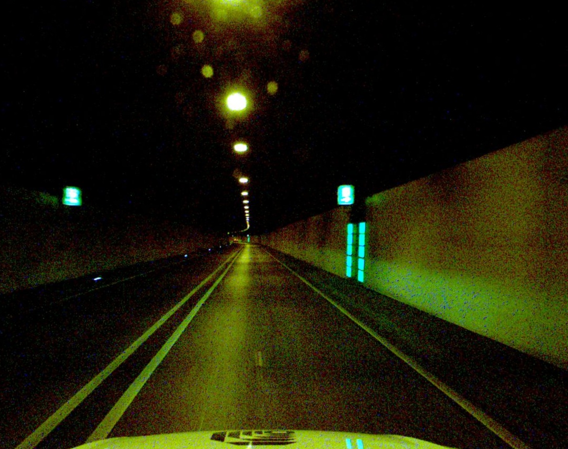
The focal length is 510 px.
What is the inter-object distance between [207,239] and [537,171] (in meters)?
68.0

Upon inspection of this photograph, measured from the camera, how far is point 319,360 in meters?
6.61

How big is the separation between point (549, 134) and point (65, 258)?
49.1 ft

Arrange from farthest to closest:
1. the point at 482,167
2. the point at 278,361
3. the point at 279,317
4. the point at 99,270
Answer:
1. the point at 99,270
2. the point at 279,317
3. the point at 482,167
4. the point at 278,361

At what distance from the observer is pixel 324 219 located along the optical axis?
78.2ft

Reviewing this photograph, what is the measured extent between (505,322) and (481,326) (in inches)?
23.2

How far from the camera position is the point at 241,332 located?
333 inches

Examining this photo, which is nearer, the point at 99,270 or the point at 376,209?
the point at 376,209

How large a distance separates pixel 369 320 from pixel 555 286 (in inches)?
171

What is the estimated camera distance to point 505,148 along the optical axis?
7.18m

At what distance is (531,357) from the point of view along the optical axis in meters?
6.29

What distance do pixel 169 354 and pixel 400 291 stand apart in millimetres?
6351

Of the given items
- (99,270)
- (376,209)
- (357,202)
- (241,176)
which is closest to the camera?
(376,209)

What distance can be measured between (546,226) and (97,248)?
17576mm

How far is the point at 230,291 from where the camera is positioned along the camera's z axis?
1524 centimetres

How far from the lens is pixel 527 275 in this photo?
6.46 meters

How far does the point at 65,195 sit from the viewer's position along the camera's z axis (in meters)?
16.2

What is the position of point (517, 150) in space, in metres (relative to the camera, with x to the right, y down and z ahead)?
(2.94, -0.93, 6.83)

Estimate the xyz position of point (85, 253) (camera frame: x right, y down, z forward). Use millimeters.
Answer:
(-7520, 1071, 18740)

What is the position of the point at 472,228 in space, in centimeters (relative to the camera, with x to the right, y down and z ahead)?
(283, 7, 809)

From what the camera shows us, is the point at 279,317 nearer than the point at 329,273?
Yes

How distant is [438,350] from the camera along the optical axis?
6.77 meters

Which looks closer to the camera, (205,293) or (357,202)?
(205,293)
